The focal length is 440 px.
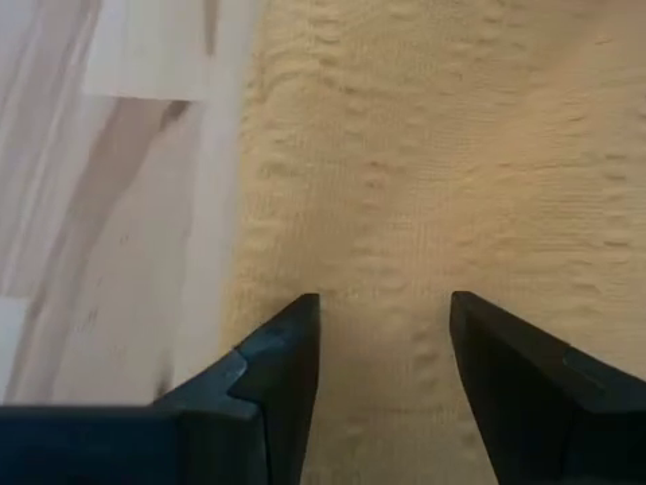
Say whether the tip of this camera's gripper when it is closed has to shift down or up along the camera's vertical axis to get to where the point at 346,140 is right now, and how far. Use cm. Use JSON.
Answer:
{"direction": "up", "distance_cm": 4.9}

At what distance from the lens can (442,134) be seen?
136 millimetres

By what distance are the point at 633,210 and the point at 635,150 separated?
2.1 cm

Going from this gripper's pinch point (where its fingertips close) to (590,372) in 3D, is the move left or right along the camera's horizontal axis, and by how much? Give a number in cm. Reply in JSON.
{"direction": "right", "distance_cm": 2.4}

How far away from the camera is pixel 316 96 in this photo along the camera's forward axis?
13.4cm

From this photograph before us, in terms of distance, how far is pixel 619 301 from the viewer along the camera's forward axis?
126 mm

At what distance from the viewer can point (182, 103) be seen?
158mm

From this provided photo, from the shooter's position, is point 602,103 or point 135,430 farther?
point 602,103

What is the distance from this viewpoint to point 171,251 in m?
0.141

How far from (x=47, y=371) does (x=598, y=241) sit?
0.166 metres

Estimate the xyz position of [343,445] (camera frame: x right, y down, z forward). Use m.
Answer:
(0.005, 0.052, 0.112)

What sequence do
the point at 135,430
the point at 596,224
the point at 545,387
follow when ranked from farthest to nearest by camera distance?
the point at 596,224
the point at 545,387
the point at 135,430

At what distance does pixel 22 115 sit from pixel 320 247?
0.374ft

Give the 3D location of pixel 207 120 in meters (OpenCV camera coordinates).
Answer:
(-0.040, -0.043, 0.157)

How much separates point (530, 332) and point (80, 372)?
0.120 m

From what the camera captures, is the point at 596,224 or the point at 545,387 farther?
the point at 596,224

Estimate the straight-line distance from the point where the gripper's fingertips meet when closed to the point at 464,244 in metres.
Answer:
0.037

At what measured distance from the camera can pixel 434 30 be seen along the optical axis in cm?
14.2

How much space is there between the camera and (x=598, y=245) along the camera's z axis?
12.9cm

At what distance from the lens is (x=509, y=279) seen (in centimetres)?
12.7

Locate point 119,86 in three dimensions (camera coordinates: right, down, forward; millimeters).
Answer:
(-72, -55, 159)

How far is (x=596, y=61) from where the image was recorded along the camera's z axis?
14.3cm

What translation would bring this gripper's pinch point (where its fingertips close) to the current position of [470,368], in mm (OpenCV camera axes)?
(16, 8, -16)

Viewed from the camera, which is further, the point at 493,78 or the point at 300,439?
the point at 493,78

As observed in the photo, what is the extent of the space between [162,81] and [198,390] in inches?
5.21

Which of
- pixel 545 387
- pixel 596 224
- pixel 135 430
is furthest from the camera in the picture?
pixel 596 224

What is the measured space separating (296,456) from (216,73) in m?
0.135
